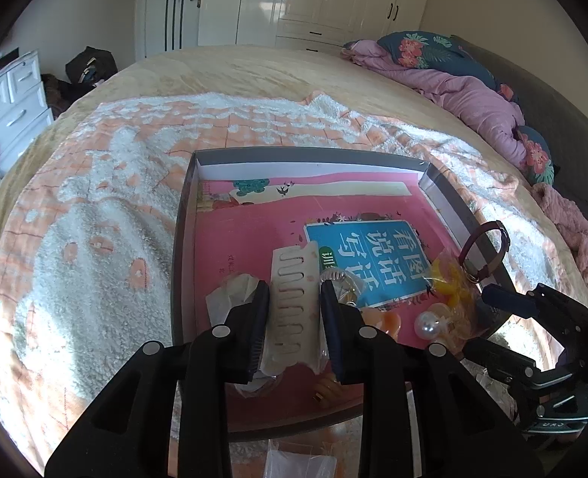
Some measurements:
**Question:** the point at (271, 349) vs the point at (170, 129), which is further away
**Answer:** point at (170, 129)

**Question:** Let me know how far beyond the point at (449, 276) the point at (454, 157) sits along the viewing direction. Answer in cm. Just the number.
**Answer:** 19.5

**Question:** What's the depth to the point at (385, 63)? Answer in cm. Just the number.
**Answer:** 97.8

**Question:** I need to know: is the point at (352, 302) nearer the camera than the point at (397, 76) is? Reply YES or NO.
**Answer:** YES.

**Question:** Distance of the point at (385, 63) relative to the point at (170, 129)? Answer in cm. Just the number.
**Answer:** 130.0

